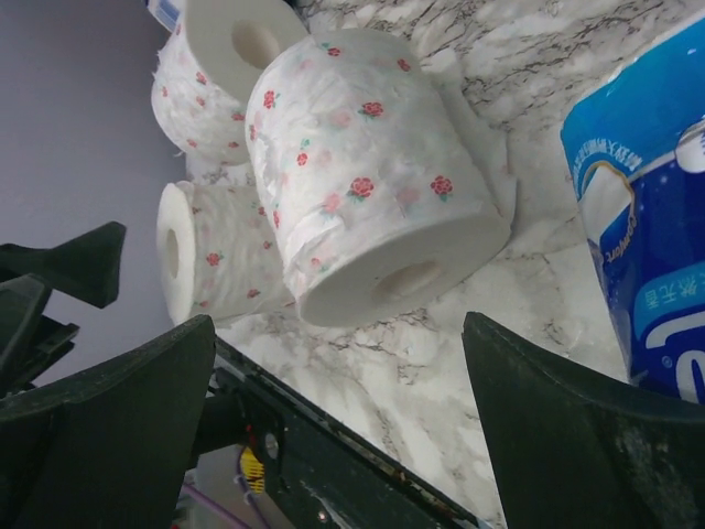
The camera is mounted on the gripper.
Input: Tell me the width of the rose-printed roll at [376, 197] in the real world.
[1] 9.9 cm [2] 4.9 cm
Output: [1] 9.9 cm
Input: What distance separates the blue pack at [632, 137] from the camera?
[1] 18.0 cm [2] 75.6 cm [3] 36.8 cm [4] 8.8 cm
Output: [4] 8.8 cm
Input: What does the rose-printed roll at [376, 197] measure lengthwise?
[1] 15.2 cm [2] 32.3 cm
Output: [1] 15.2 cm
